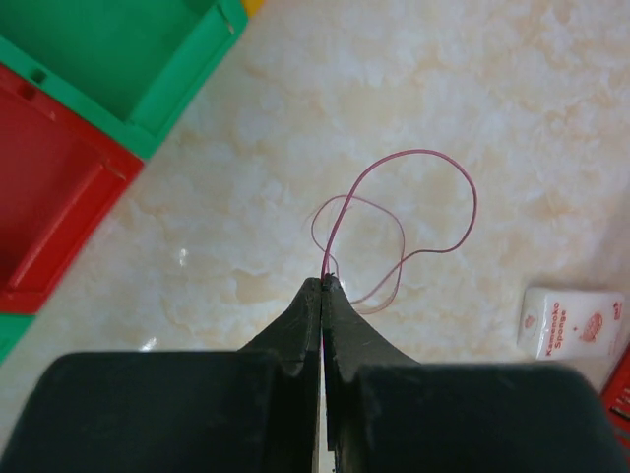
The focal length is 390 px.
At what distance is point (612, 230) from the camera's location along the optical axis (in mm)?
425

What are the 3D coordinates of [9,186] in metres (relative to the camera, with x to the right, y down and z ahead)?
(-0.208, -0.034, 0.255)

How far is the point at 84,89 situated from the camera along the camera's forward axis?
26.4 centimetres

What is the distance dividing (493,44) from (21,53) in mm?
364

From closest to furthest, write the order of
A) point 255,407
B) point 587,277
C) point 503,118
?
point 255,407 → point 503,118 → point 587,277

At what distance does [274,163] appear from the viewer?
0.308 m

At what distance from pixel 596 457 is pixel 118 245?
0.992 feet

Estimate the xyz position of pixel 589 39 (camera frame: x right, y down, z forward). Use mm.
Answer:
(276, -202, 390)

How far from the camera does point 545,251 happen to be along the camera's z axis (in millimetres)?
400

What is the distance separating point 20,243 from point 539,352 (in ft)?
1.470

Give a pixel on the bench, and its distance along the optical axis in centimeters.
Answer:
(472, 59), 35.2 centimeters

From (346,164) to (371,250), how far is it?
79 mm

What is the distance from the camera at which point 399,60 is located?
0.331 m

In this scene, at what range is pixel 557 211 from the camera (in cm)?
39.9

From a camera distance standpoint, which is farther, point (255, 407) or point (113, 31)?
point (113, 31)

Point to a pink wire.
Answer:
(438, 159)

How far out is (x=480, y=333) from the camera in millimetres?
384

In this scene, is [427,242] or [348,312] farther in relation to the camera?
[427,242]

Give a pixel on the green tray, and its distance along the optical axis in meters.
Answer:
(128,59), 0.270 meters

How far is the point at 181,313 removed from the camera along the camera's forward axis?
0.977 ft
